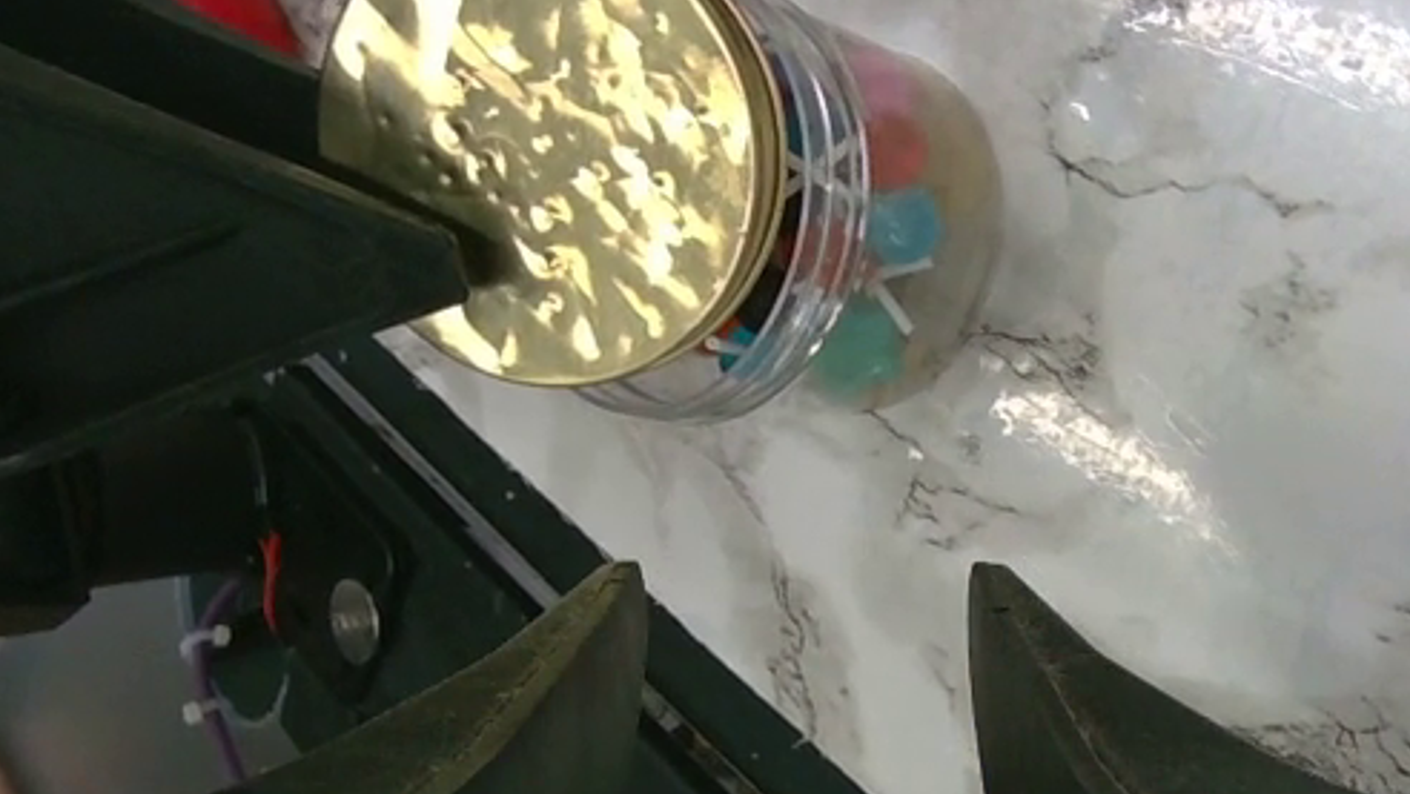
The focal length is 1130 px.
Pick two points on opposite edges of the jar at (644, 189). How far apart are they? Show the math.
Actual span: about 12.9 cm
Endpoints: (336, 33), (955, 346)
Span in the image = sqrt((955 - 336)^2 + (346 - 33)^2) = 694 px
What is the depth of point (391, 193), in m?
0.198
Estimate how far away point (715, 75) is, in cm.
16.5
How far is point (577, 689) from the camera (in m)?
0.110
